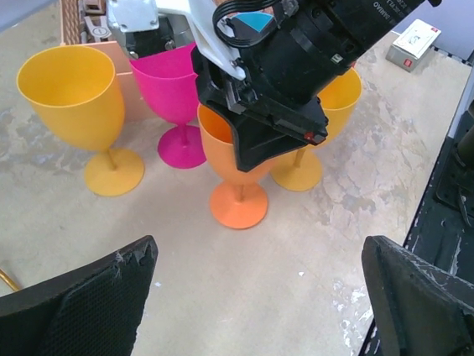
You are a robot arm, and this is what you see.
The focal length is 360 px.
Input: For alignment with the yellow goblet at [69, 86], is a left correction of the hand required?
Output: yes
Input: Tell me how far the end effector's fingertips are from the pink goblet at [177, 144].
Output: 38.6 cm
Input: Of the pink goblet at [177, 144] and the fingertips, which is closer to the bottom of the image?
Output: the fingertips
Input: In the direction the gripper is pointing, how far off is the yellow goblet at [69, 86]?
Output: 24.1 cm
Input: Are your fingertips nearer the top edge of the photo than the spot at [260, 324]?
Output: yes
